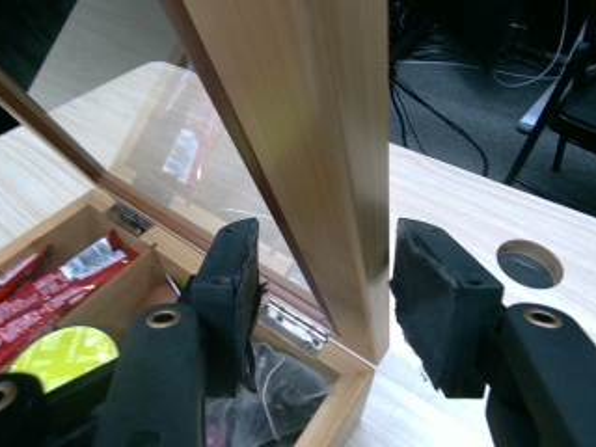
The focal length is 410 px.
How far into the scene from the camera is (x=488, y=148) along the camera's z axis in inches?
56.80

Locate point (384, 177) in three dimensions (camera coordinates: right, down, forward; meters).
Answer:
(0.017, -0.009, 0.081)

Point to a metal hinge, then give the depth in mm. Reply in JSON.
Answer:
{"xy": [298, 326], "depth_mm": 208}

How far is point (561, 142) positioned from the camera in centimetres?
120.7

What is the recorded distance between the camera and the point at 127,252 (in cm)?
27.1

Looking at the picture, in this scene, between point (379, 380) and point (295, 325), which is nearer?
point (295, 325)

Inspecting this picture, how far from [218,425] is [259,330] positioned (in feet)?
0.165

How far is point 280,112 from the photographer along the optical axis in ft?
0.204

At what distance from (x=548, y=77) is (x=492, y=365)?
2065 millimetres

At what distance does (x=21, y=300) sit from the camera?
0.763ft

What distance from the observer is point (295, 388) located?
19.7 cm

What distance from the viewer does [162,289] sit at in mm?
247

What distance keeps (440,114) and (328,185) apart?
166.4 cm

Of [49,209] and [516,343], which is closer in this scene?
[516,343]

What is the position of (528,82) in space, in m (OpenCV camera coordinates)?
(0.951, -0.582, 1.677)

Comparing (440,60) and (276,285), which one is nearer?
(276,285)

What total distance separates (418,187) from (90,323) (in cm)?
30.1

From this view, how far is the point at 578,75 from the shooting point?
0.897 meters
